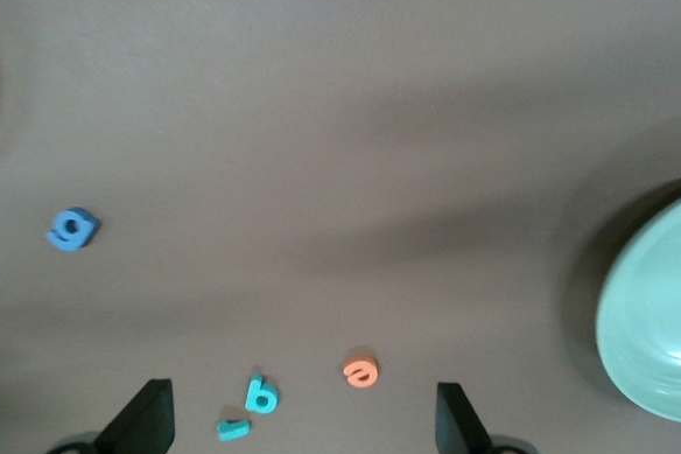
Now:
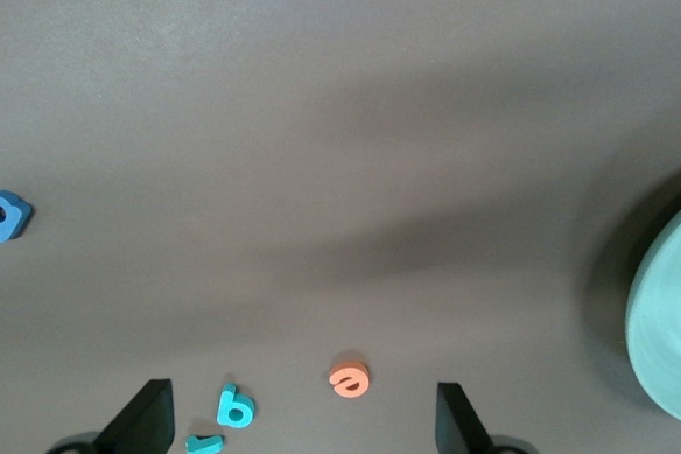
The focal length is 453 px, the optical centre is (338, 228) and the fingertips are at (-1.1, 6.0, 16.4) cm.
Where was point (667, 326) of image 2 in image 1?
[633, 325]
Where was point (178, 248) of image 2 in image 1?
[218, 251]
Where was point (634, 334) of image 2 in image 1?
[604, 333]
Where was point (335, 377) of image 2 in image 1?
[349, 369]
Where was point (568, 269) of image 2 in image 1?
[552, 269]
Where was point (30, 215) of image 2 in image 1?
[98, 227]
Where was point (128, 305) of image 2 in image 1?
[174, 303]
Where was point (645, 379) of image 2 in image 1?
[614, 373]
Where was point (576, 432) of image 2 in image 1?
[557, 423]
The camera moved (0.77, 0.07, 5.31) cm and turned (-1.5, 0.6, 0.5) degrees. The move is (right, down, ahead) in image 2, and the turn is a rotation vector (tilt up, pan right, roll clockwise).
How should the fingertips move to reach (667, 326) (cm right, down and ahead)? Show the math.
Match in image 1: (633, 325)
Lens distortion: small
Without the rotation = (633, 325) rotated by (1.5, -0.6, -0.5) degrees = (626, 310)
Shift in x = 626 - 667 = -41 px
Pixels from centre = 626 - 338 = 288 px
Depth = (focal length × move right - pixels from centre × move ahead) / shift = (453 × 0.77 - 288 × 5.31) / (-41) = (348.81 - 1529.28) / (-41) = -1180.47 / (-41) = 28.8 cm
Right of the camera ≈ 21.2 cm
Down from the camera ≈ 6.3 cm
From the fingertips = (right, down, depth) - fingertips = (21.2, 6.3, 28.8) - (-1.1, 6.0, 16.4) = (22.3, 0.3, 12.4) cm
Would closing now pinch that exact spot? no
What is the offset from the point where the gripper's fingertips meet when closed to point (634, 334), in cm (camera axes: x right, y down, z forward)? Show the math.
Match in image 1: (604, 333)
Lens distortion: small
Without the rotation = (604, 333) rotated by (1.5, -0.6, -0.5) degrees = (597, 318)
Shift in x = 597 - 634 = -37 px
Pixels from centre = 597 - 338 = 259 px
Depth = (focal length × move right - pixels from centre × move ahead) / shift = (453 × 0.77 - 259 × 5.31) / (-37) = (348.81 - 1375.29) / (-37) = -1026.48 / (-37) = 27.7 cm
Right of the camera ≈ 18.3 cm
Down from the camera ≈ 6.6 cm
From the fingertips = (right, down, depth) - fingertips = (18.3, 6.6, 27.7) - (-1.1, 6.0, 16.4) = (19.4, 0.6, 11.3) cm
Would closing now pinch that exact spot? no
